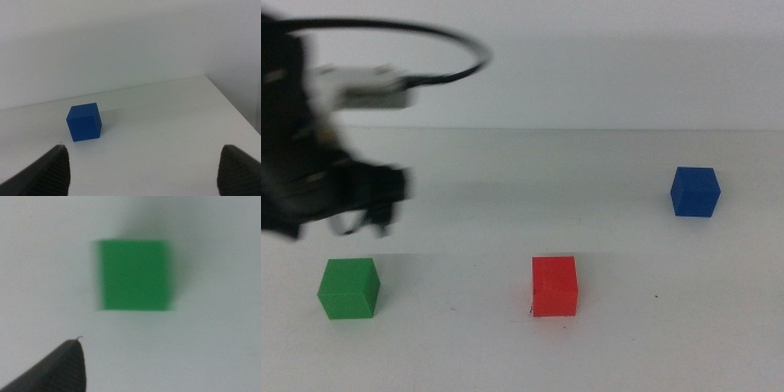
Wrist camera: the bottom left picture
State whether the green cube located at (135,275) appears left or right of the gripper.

Left

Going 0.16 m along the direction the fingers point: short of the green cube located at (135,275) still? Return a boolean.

False

